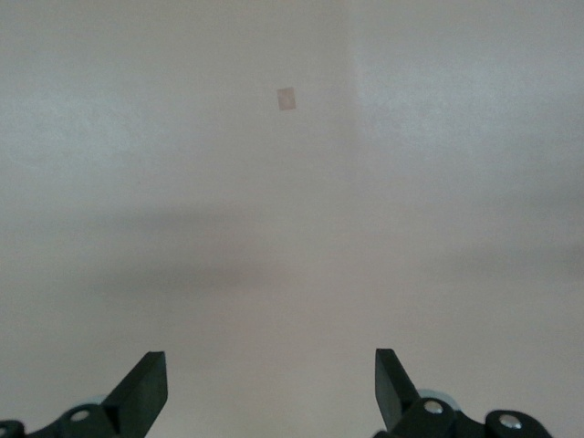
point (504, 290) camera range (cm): 54.5
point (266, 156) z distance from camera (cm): 51.6
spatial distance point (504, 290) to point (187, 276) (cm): 49.3
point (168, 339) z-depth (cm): 57.3
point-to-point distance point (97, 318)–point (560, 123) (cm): 76.1
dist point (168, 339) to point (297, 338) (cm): 20.9
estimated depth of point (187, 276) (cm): 55.3
